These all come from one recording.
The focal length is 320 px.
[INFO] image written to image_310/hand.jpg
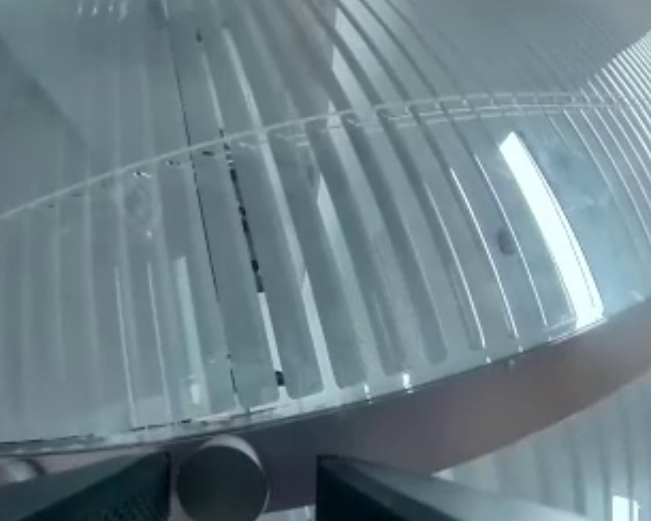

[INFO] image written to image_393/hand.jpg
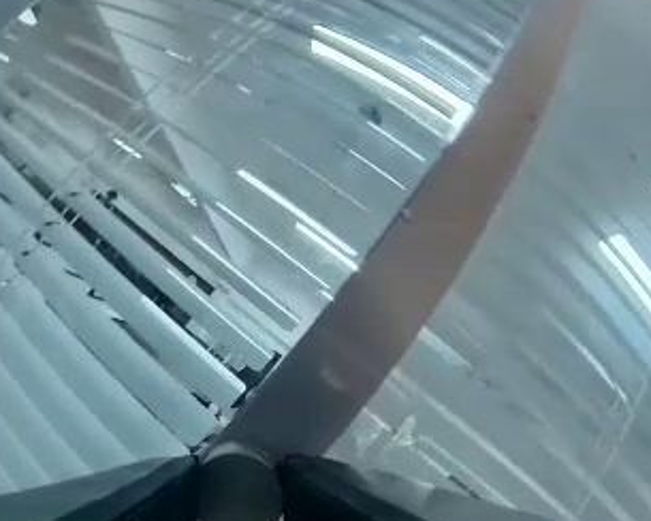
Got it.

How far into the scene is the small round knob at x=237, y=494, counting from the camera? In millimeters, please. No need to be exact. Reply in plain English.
88 mm.
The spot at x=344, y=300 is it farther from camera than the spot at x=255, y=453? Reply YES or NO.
YES.
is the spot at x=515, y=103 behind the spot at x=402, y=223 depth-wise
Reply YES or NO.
YES.
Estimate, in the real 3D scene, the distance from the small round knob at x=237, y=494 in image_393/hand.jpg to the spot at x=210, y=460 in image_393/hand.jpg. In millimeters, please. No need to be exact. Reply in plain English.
The distance is about 16 mm.
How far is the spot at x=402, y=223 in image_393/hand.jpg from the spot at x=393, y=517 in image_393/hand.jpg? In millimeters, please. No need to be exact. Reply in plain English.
Looks like 99 mm.
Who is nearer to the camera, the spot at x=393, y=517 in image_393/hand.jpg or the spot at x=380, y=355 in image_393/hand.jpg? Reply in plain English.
The spot at x=393, y=517 in image_393/hand.jpg is nearer the lens.
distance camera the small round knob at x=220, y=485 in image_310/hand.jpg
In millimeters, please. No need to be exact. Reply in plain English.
That's 81 mm.
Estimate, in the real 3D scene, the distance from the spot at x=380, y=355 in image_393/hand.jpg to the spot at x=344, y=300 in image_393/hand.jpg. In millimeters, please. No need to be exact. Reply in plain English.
~30 mm
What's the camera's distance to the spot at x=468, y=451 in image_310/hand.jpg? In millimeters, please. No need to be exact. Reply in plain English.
I'd say 111 mm.
